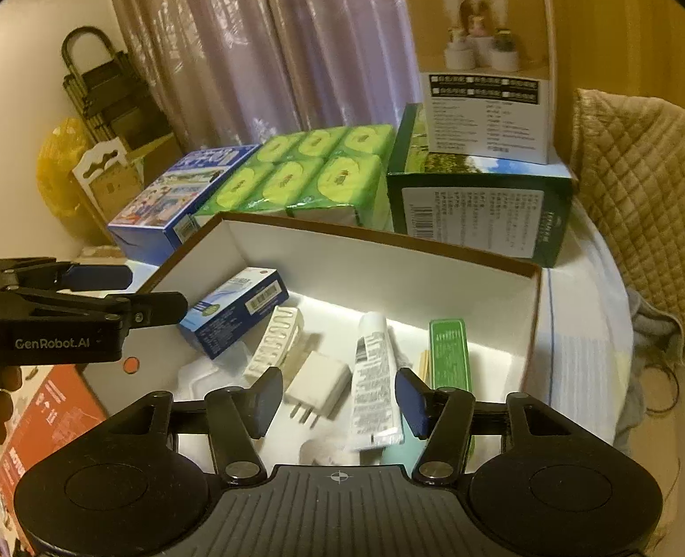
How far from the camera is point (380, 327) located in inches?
12.13

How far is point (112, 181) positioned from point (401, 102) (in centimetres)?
121.0

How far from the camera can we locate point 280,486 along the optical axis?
0.167 ft

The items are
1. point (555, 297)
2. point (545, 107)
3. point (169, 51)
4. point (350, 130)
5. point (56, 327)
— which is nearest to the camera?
point (56, 327)

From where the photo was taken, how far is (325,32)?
1.054m

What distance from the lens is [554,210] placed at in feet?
0.950

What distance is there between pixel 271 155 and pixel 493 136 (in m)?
0.358

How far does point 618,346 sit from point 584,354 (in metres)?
0.058

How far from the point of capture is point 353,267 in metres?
0.317

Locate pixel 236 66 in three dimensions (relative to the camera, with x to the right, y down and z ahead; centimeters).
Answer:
(-49.2, -100.8, 127.1)

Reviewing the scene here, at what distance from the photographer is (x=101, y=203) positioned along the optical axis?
1136mm

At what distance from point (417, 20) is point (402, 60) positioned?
1.045 meters

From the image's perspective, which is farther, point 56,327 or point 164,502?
point 56,327

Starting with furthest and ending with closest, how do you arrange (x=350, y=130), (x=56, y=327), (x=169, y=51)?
(x=169, y=51)
(x=350, y=130)
(x=56, y=327)

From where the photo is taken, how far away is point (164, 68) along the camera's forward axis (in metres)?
1.348

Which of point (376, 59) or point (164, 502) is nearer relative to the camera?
point (164, 502)

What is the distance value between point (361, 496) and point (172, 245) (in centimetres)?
48.4

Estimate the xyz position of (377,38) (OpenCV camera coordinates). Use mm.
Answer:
(136, -933, 1031)

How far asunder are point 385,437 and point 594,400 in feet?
0.653

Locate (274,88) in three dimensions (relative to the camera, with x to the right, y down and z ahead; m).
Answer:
(-0.312, -0.882, 1.326)

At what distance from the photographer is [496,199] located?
30.4 centimetres

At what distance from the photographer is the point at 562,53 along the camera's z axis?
307 mm
